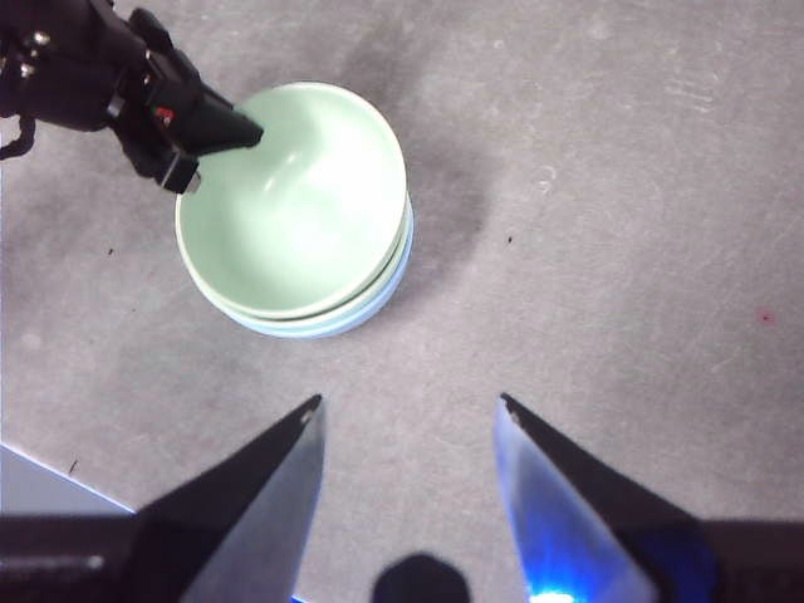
Lateral shift needed to align the end effector with the green bowl seen at (289,226) in cm? Format: JSON Positive means right. -> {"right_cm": -7.9}
How far must the jaws travel forward to reach the level of the green bowl seen at (289,226) in cm? Format: JSON -> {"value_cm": 24.6}
